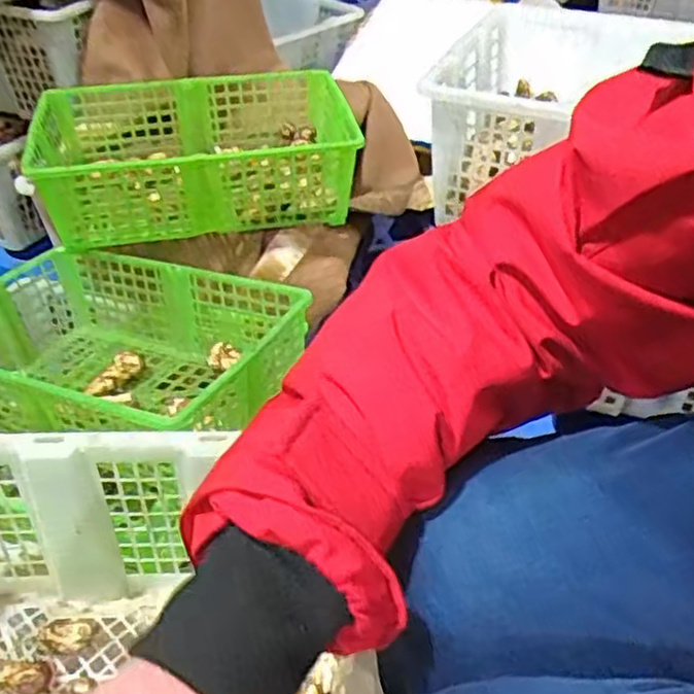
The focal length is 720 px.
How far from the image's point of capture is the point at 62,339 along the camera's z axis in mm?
807

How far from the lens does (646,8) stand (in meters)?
1.367

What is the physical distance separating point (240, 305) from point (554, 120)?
0.357 meters

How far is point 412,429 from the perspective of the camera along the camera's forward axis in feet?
1.013

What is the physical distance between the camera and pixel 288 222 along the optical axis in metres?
0.786

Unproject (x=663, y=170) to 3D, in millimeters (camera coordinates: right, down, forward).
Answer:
(118, -66, 266)

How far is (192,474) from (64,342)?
37.6 centimetres

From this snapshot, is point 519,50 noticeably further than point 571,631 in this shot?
Yes

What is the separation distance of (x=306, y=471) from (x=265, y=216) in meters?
0.533

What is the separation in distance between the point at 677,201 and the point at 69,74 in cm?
93.5

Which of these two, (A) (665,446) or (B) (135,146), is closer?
(A) (665,446)

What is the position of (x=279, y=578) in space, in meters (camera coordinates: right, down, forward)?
(-0.025, 0.086, 0.266)

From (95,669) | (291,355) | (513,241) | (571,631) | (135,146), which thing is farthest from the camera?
(135,146)

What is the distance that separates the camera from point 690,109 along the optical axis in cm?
26.8

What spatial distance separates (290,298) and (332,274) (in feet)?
0.565

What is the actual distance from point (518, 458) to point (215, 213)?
510 mm

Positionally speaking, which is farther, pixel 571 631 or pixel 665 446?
pixel 665 446

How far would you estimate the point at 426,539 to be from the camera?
1.072ft

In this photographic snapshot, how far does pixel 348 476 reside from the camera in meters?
0.292

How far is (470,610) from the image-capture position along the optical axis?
306 millimetres

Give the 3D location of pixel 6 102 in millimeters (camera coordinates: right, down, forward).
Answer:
(-487, -350, 1024)

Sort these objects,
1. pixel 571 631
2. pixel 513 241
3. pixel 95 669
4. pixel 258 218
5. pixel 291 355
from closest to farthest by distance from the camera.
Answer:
1. pixel 571 631
2. pixel 513 241
3. pixel 95 669
4. pixel 291 355
5. pixel 258 218

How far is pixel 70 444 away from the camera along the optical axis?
506 mm
